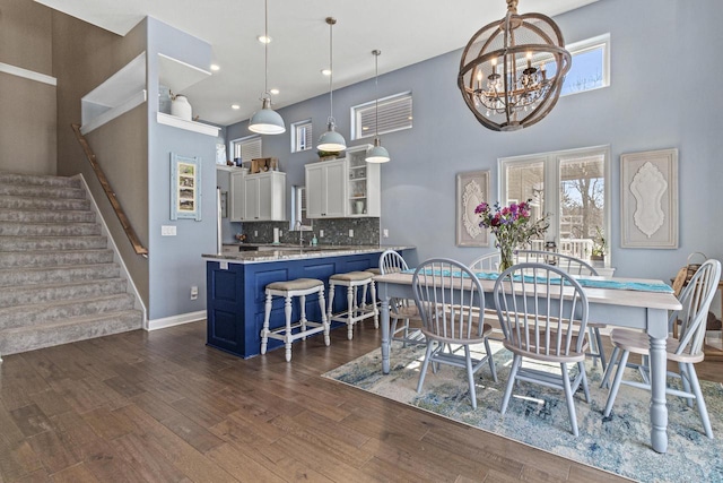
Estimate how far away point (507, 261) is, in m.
2.668
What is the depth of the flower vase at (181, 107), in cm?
457.4
